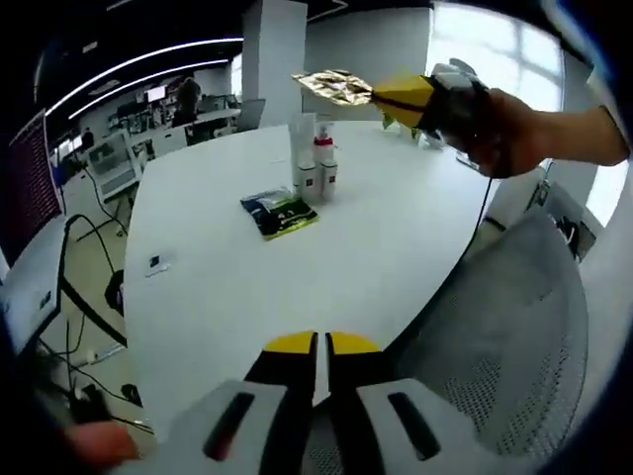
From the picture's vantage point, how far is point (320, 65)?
8.590 ft

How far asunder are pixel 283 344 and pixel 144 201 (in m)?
0.638

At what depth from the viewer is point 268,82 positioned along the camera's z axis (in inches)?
86.92

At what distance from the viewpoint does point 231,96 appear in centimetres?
307.6

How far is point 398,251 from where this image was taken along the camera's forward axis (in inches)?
13.62

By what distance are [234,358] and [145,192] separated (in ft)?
2.049

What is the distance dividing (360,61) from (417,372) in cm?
340.4

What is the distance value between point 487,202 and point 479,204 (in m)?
0.049

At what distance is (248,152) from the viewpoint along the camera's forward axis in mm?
717

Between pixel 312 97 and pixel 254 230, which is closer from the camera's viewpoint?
pixel 254 230

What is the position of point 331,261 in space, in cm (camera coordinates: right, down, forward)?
(1.9, 3.7, 32.4)

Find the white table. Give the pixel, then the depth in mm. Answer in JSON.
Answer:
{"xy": [376, 247], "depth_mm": 351}

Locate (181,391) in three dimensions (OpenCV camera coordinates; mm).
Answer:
(-160, 178, 151)

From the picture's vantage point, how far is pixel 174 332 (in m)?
0.208

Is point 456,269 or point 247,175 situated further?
point 247,175

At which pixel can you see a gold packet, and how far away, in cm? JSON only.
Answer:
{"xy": [334, 86], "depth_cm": 12.0}

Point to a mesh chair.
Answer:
[495,365]

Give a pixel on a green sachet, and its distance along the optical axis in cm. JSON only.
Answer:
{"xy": [280, 211], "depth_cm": 41.1}

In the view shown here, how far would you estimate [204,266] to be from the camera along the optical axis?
0.298m

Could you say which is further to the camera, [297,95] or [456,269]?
[297,95]

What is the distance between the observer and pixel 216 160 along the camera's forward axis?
2.167 feet
